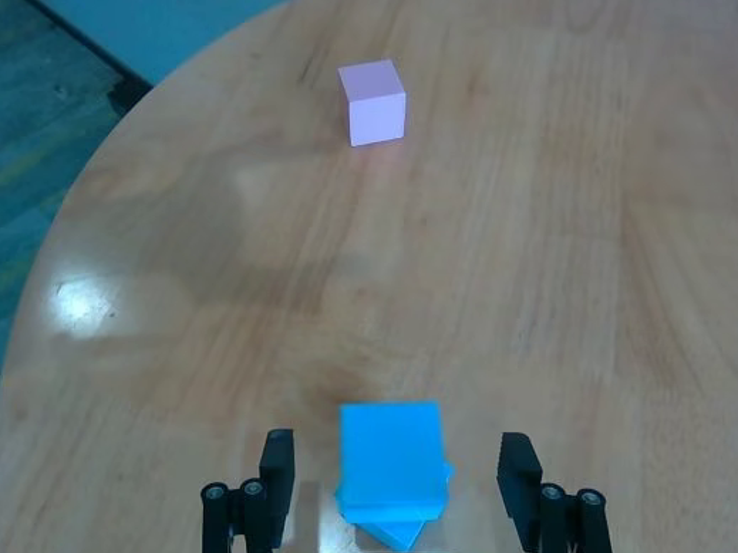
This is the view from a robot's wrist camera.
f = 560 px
pixel x=558, y=181 depth estimate	301 mm.
straight-line distance pixel x=558, y=181 to pixel x=371, y=489	197 mm.
extra camera distance pixel x=630, y=76 compared to pixel x=263, y=374	108 mm.
lens-to-pixel x=90, y=44 distance	1493 mm.
